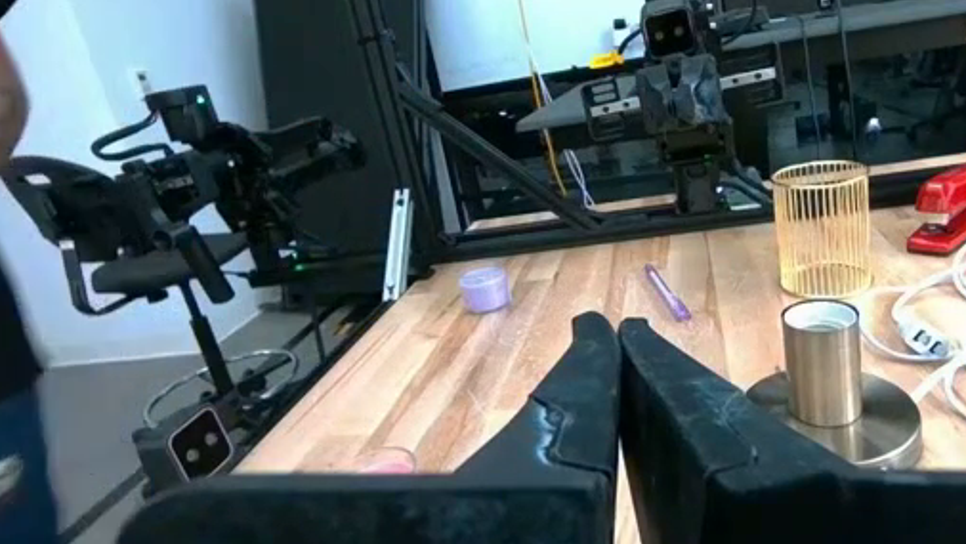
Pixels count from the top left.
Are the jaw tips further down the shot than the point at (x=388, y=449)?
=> no
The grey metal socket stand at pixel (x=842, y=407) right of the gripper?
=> yes
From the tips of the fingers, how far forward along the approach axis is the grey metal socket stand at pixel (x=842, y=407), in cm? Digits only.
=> 18.6
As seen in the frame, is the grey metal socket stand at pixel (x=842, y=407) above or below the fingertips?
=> below
